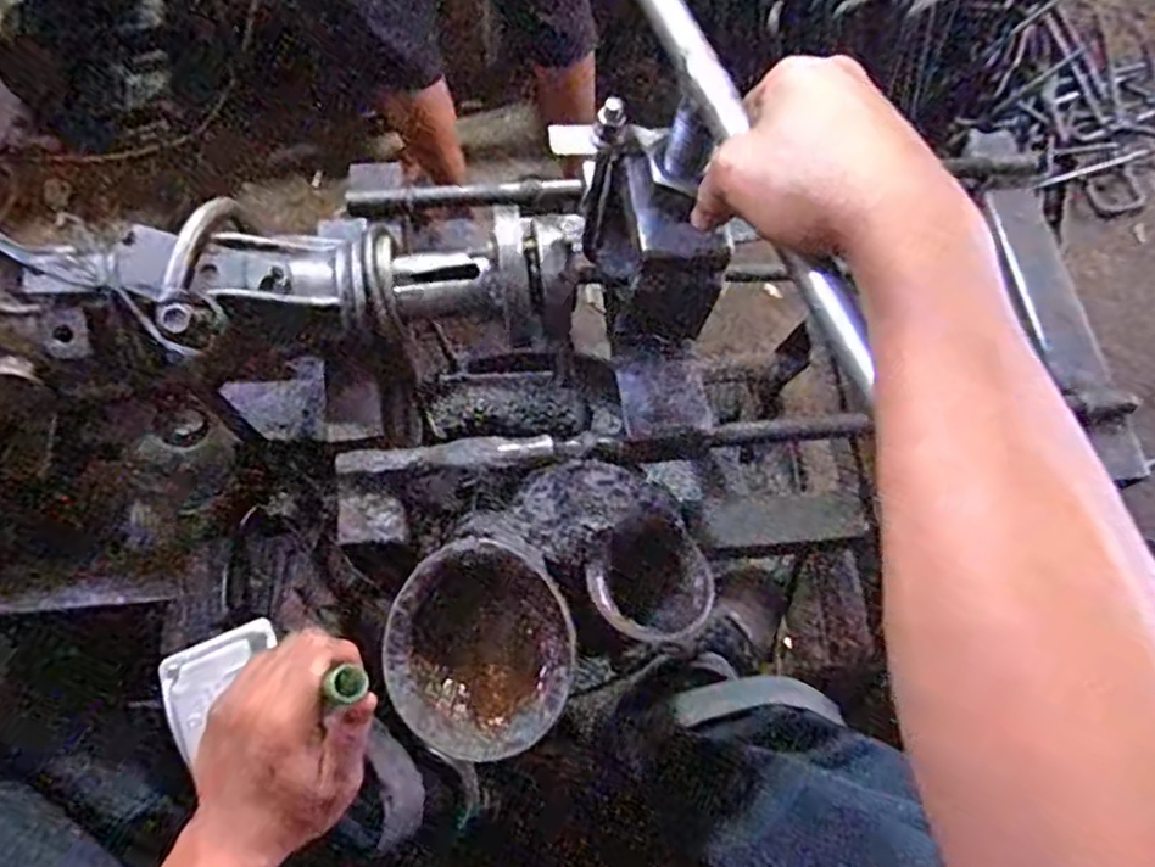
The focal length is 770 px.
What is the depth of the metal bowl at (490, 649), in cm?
47.7
